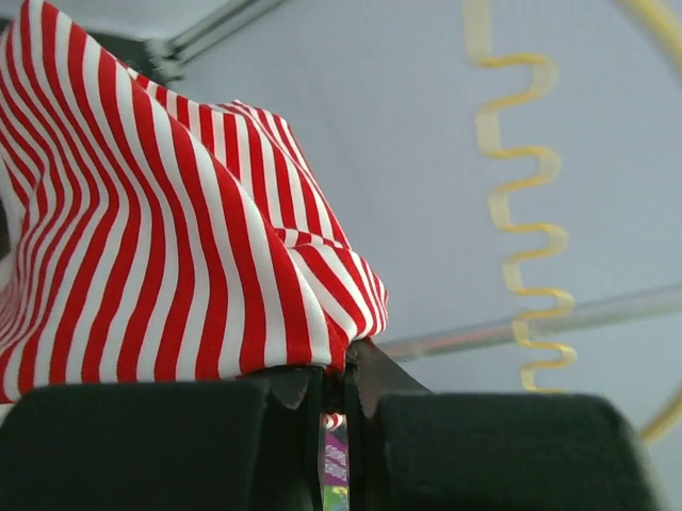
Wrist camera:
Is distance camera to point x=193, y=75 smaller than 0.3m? No.
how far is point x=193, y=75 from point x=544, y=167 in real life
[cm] 54.1cm.
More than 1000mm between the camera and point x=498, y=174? No.
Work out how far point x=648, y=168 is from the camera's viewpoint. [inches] 20.1in.
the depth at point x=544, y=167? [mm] 552mm.
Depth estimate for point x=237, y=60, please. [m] 0.626m.
